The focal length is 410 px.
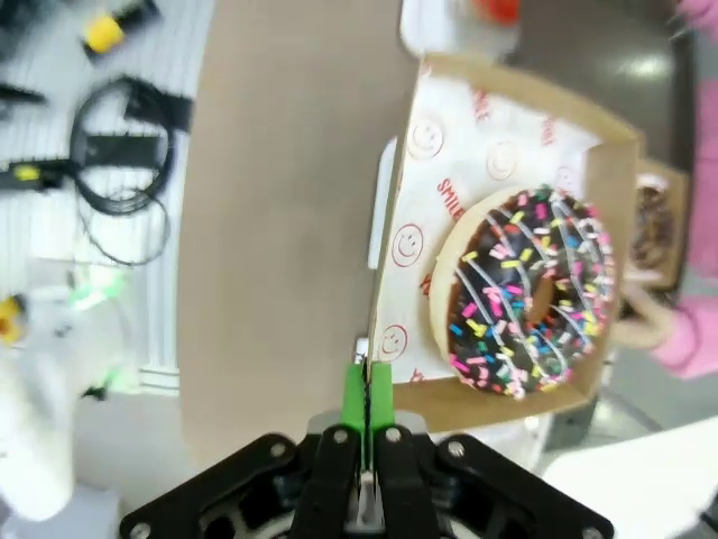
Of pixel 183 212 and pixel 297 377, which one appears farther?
pixel 297 377

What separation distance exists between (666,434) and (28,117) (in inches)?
64.72

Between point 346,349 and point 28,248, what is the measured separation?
0.619 m

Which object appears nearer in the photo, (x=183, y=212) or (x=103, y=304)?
(x=183, y=212)

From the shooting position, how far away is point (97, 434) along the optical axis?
4.278 ft

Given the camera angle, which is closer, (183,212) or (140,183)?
(183,212)

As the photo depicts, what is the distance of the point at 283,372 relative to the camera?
1.871 feet

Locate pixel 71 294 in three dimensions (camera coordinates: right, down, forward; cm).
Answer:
(-48.3, 2.5, 56.0)

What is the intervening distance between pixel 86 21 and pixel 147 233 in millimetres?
428

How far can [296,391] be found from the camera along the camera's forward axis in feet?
1.907

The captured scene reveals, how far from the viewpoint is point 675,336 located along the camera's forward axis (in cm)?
36.6

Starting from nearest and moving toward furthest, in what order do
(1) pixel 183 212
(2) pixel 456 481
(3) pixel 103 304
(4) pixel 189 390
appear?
(2) pixel 456 481 < (1) pixel 183 212 < (4) pixel 189 390 < (3) pixel 103 304

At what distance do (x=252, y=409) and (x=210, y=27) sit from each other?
0.549 metres

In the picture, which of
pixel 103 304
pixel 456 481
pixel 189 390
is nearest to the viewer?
pixel 456 481

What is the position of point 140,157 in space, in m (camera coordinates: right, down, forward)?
(-0.363, -0.202, 0.584)

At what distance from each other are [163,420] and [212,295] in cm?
108.9

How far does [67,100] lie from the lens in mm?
537

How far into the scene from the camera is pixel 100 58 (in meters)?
0.529

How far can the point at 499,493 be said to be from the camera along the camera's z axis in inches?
3.21

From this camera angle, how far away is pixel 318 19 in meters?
0.466

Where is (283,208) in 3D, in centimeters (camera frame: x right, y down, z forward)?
(-10.0, -9.4, 51.8)

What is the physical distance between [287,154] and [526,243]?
407 mm

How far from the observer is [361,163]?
0.522 meters
